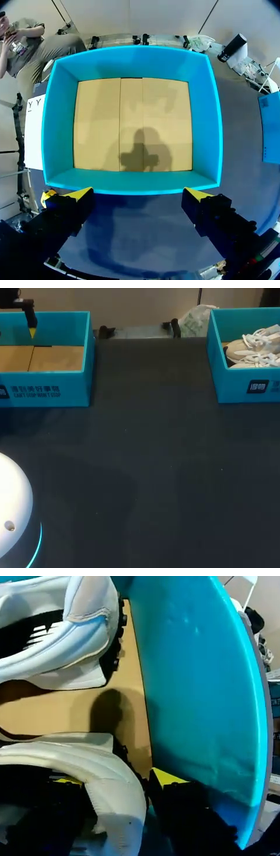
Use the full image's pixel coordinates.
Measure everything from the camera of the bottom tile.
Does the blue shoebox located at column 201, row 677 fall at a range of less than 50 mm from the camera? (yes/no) No.
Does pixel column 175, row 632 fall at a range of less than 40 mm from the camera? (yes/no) No.
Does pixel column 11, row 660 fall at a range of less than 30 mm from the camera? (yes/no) No.
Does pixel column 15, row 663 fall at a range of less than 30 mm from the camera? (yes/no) No.
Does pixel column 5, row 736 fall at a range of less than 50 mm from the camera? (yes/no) No.
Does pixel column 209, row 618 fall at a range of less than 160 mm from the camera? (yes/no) Yes.
